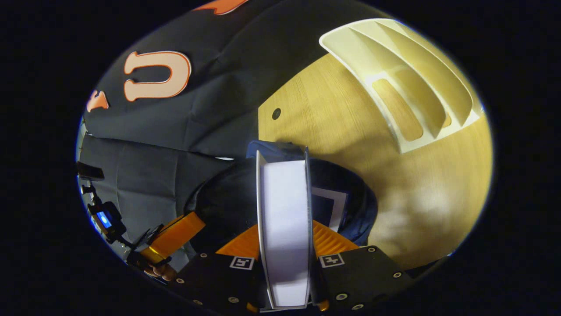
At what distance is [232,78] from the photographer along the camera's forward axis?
16.30 inches

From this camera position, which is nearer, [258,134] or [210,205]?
[210,205]

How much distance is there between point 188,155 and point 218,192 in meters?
0.632

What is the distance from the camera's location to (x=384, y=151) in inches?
9.75

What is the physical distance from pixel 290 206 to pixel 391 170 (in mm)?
260

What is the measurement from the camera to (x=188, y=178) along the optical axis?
707 mm

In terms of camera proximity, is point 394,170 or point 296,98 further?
point 296,98

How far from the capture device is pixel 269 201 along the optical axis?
0.346 ft

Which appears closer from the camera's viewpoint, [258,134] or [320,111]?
[320,111]

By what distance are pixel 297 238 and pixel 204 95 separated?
0.567 meters

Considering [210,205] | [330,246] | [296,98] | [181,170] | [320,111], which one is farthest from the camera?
[181,170]

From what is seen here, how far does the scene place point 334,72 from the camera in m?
0.351

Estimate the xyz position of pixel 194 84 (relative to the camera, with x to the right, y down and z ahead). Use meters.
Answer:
(-0.310, -0.312, 0.361)

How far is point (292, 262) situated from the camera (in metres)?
0.084

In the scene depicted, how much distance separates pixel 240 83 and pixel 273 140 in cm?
29.7

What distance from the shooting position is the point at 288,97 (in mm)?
520

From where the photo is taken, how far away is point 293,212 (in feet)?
0.329

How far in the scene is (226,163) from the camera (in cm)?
79.4

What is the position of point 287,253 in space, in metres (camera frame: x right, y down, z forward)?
(0.005, 0.080, 0.088)

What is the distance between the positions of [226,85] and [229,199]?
0.482 meters

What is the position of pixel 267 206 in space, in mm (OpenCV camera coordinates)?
(-10, 40, 104)

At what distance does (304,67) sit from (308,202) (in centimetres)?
57.8

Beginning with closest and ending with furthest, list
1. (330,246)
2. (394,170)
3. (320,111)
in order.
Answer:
1. (330,246)
2. (394,170)
3. (320,111)
